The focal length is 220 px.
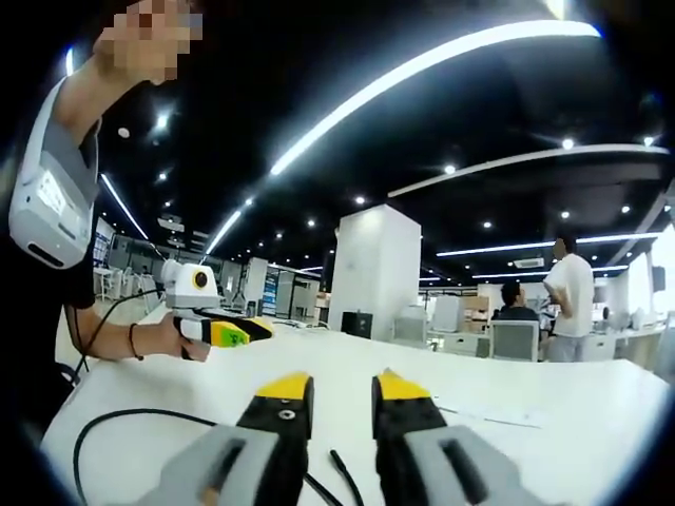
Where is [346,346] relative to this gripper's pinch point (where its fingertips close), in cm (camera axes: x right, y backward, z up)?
(1.5, -80.5, -28.5)

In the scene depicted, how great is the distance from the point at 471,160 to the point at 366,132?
1.35 meters

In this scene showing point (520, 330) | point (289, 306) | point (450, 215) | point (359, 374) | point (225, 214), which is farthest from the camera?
point (289, 306)

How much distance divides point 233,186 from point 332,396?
375.2cm

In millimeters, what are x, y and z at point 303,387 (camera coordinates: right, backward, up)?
(-17, -91, -54)

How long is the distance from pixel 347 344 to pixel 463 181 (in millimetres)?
2856

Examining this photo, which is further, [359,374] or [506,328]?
[506,328]

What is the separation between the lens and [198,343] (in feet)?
0.85

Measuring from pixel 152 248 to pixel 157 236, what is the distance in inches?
17.14

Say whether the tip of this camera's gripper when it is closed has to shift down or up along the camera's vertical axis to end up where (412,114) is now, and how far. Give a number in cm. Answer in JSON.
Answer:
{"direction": "up", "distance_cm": 165.1}

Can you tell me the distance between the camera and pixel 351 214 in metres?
3.73

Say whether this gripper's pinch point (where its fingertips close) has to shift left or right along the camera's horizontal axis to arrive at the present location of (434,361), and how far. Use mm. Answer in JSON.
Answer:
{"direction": "right", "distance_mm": 334}

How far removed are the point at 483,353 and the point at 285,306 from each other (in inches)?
162.17

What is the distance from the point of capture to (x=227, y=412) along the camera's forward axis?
23.3 centimetres

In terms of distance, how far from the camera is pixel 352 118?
6.549ft

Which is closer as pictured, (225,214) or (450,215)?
(450,215)

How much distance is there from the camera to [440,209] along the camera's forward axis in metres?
3.38

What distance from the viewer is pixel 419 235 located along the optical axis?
3.60 meters

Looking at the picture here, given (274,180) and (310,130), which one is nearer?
(310,130)

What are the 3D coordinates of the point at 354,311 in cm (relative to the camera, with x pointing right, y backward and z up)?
(20.0, -305.7, -59.9)

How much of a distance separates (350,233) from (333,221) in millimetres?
854

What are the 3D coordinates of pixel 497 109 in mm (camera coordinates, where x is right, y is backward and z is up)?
(1575, -1364, 1606)

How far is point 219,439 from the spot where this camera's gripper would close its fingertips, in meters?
0.09

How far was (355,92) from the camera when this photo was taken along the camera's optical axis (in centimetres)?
138.0

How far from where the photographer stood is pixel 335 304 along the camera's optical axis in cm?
334.9

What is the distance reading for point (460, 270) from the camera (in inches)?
200.61

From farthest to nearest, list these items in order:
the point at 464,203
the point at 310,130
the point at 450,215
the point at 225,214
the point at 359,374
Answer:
the point at 225,214
the point at 450,215
the point at 464,203
the point at 310,130
the point at 359,374
